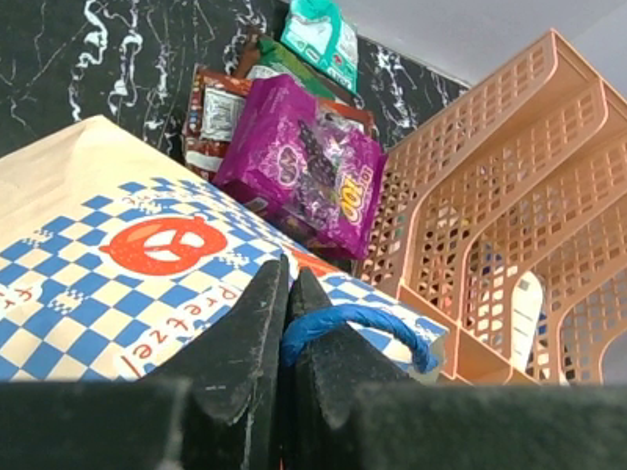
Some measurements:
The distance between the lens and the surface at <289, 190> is 58 centimeters.
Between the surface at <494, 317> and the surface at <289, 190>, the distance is 29 centimeters.
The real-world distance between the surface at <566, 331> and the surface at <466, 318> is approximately 17 centimeters.
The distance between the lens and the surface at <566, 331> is 82 centimeters.
